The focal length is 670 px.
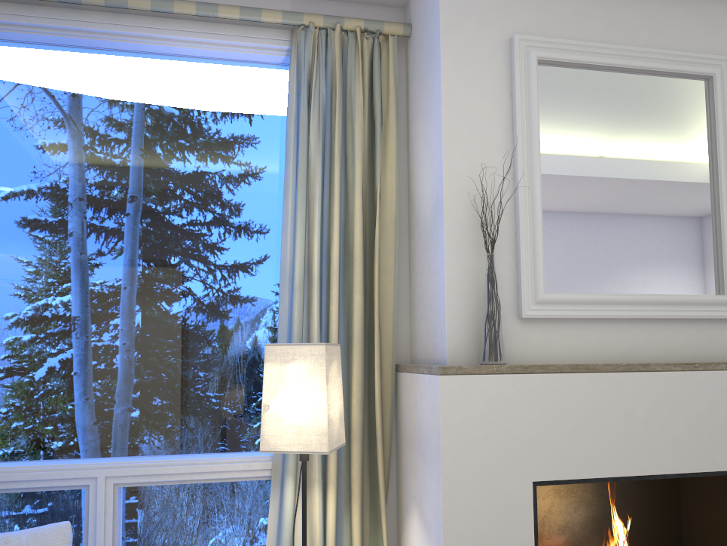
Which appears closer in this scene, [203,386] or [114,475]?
[114,475]

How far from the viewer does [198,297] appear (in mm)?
2393

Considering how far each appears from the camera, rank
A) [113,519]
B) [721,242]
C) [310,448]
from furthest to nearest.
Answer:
[721,242]
[113,519]
[310,448]

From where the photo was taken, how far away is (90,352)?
229cm

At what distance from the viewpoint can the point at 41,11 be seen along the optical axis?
230 centimetres

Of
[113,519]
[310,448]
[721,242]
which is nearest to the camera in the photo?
[310,448]

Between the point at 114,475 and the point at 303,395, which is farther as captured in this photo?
the point at 114,475

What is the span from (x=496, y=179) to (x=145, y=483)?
1548mm

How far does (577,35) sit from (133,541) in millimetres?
2281

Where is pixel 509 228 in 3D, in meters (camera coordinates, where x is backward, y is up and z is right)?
(-2.19, 0.15, 0.48)

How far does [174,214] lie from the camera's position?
241 centimetres

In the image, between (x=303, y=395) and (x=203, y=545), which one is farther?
(x=203, y=545)

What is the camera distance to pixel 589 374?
209cm

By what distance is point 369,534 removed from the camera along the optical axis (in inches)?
90.5

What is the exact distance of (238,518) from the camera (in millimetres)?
2273

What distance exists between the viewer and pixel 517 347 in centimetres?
215

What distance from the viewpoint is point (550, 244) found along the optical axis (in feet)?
7.24

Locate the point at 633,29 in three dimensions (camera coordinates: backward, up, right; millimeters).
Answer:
(-2393, 853, 951)

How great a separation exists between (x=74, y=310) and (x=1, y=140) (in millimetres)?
634

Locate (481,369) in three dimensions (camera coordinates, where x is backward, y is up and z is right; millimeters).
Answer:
(-2005, -292, 355)

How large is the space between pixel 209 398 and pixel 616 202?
5.15ft

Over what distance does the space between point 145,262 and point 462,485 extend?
1327mm

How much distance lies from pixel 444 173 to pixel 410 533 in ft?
3.94
